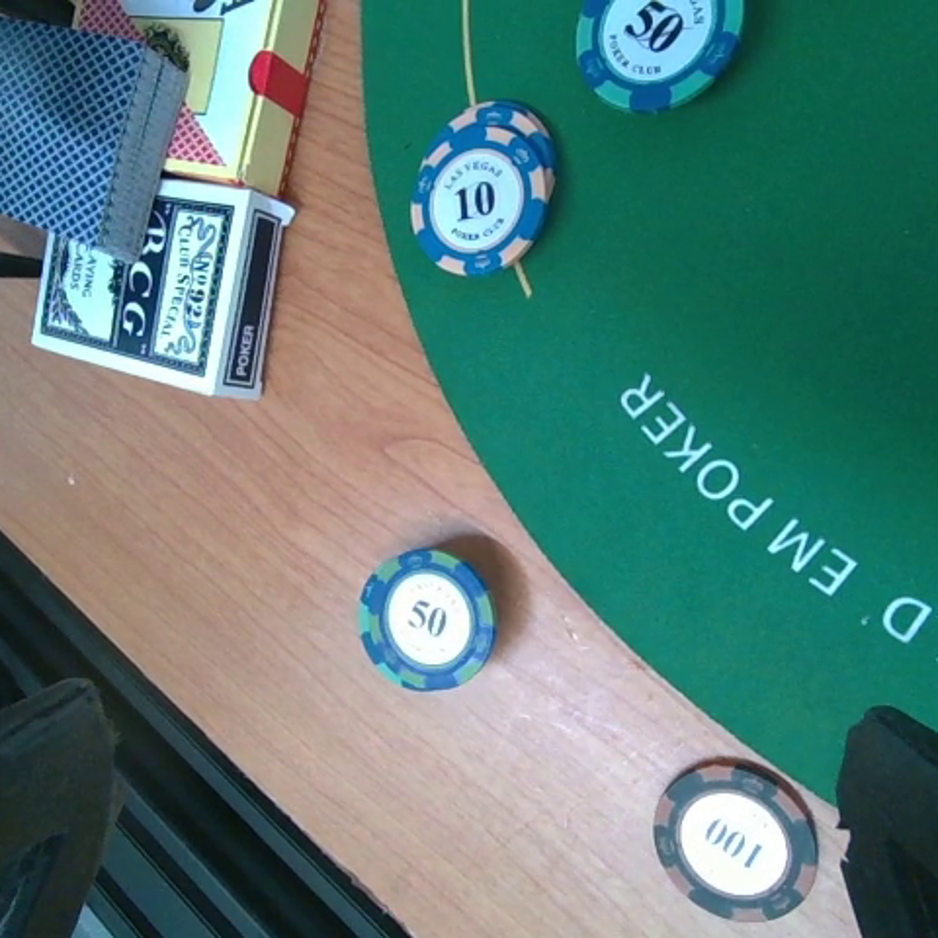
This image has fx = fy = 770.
Lateral offset, tool tip to the blue diamond-backed card at <79, 108>, in centimetres? Round it.
left 13
wrist camera: gripper needs up or down to point at the blue diamond-backed card at <79, 108>?
up
How far is the blue diamond-backed card at <79, 108> beyond where the jaws currently end, along the gripper axis, in centimetres? Round it. Digits only.
18
